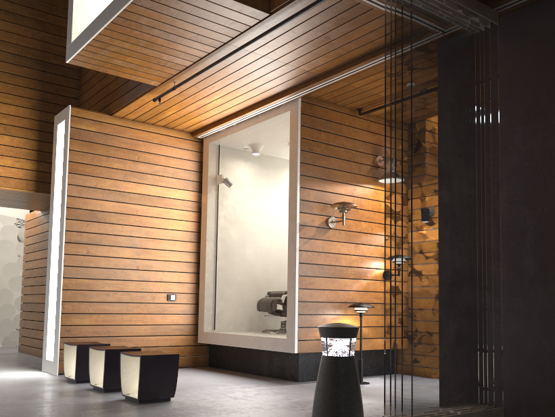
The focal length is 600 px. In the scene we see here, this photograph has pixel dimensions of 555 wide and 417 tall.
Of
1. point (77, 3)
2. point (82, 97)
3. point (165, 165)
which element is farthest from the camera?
point (82, 97)

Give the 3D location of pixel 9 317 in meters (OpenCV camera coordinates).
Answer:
(-4.72, 1.93, 10.54)

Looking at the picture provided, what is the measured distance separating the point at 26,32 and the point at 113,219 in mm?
2877

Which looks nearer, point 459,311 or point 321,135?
point 459,311

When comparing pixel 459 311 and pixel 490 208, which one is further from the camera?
pixel 490 208

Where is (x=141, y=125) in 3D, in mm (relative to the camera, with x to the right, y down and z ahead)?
(-1691, -1025, 7610)

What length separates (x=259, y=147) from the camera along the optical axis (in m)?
7.96

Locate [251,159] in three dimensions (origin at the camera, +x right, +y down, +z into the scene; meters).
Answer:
(-0.35, -0.67, 8.35)

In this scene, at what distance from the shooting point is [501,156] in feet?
15.0

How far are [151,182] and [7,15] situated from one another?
2865mm

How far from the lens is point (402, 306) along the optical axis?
3.67m

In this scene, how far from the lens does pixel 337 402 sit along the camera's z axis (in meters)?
3.65

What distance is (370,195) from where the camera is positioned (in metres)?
7.00

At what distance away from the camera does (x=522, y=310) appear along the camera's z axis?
4.27m

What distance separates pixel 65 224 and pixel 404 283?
4527mm

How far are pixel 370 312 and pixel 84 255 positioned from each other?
3.37 meters

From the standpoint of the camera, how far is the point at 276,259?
330 inches

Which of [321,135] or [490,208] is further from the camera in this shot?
[321,135]

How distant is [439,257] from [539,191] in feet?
3.50

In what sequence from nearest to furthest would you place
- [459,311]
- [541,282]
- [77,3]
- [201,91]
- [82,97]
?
[459,311] < [541,282] < [77,3] < [201,91] < [82,97]

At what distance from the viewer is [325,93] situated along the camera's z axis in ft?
21.2

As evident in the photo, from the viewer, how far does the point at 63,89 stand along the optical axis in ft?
27.2

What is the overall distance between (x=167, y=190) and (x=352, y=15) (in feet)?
12.3
